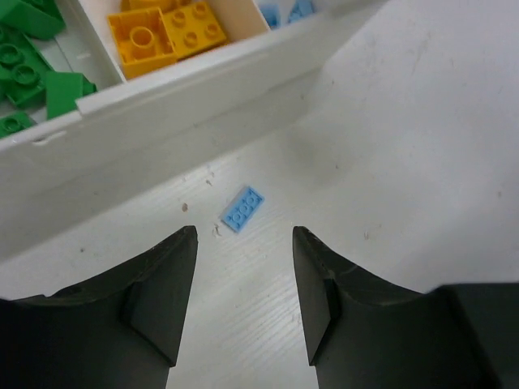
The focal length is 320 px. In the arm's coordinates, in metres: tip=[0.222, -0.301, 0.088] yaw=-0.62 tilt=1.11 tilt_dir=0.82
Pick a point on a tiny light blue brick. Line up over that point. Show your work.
Tiny light blue brick: at (240, 211)
Spot straight below the gripper: (226, 243)
Offset right in the picture: about 0.008 m
Offset up in the picture: about 0.023 m
Picture right, in the arm's axes = (cos(yaw), sin(yaw)) = (cos(-0.62), sin(-0.62)) = (0.814, -0.581)
Picture up, in the arm's axes = (-sin(yaw), cos(yaw)) = (0.581, 0.814)
Move = offset right * picture right + offset up * picture up = 0.008 * (0.814, -0.581) + 0.023 * (0.581, 0.814) = (0.020, 0.014) m
New position = tip + move = (0.222, -0.301) + (0.020, 0.014) = (0.242, -0.287) m
Length of the move = sqrt(0.020^2 + 0.014^2) = 0.024 m
Lined up before moving (within 0.02 m)? 0.024 >= 0.02, so no
